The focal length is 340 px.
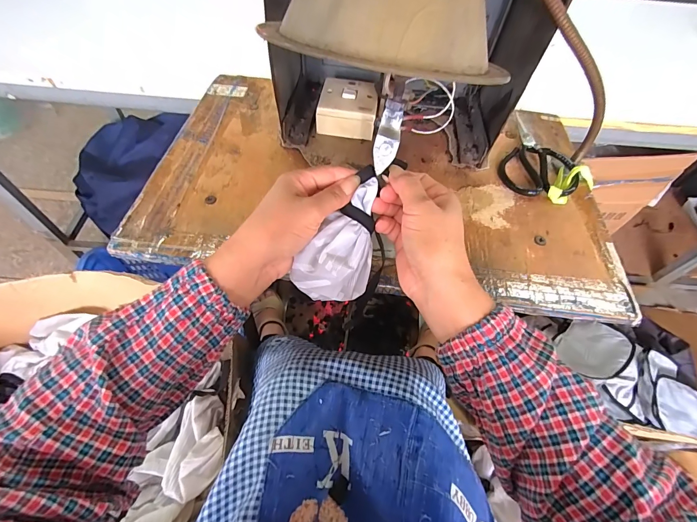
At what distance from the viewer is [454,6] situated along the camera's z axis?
0.231 metres

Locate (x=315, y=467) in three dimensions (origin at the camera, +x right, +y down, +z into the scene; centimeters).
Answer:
(-3.9, 24.6, 40.1)

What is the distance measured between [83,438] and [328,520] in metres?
0.292

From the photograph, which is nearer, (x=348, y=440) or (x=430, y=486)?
(x=430, y=486)

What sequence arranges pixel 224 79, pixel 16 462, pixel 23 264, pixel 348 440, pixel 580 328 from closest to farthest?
1. pixel 16 462
2. pixel 348 440
3. pixel 224 79
4. pixel 580 328
5. pixel 23 264

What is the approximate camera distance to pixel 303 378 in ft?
1.437

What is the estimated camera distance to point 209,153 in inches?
18.94

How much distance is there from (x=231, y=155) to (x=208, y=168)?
0.039 meters

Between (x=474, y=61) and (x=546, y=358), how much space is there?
22.6 centimetres

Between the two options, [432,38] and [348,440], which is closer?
[432,38]

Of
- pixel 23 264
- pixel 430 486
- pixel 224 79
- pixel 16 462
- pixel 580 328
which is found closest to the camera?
pixel 16 462

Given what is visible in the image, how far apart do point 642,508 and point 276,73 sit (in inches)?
20.32

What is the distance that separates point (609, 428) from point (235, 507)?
38.0 centimetres

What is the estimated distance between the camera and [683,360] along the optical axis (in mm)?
1025

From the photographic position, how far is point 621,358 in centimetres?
91.5

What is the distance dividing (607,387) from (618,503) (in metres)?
0.938

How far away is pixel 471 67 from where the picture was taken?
254 millimetres

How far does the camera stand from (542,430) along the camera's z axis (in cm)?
22.9

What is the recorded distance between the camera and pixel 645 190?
961 millimetres

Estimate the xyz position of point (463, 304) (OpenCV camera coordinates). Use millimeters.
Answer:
(87, 33, 256)

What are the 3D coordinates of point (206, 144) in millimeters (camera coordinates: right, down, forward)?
(-208, -172, 493)

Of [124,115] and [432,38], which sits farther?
[124,115]

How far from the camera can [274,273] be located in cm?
28.3
